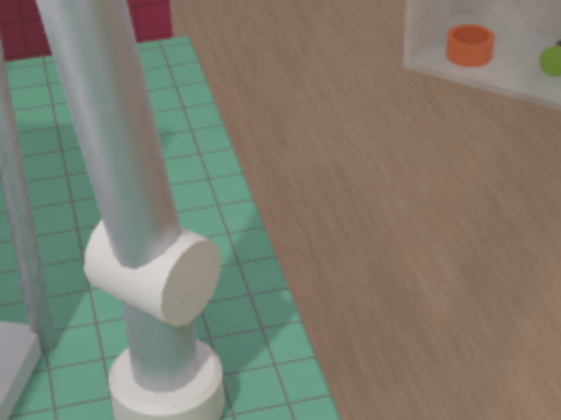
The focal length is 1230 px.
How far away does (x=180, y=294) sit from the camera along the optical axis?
673 millimetres

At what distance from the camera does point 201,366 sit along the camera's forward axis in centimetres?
74.3

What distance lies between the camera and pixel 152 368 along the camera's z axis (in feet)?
2.345

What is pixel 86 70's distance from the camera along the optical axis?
22.49 inches

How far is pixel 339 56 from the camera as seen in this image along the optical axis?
2637 millimetres

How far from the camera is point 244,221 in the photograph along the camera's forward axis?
0.912 meters
